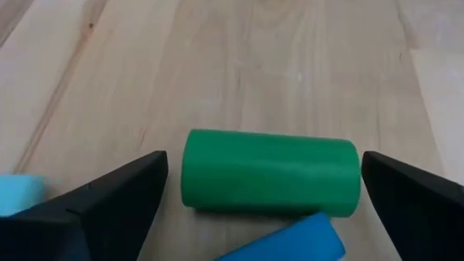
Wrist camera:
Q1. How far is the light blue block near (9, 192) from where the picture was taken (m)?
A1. ~0.094 m.

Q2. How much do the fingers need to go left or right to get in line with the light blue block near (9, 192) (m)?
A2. 0.094 m to the left.

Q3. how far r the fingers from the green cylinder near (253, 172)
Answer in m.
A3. ~0.019 m.

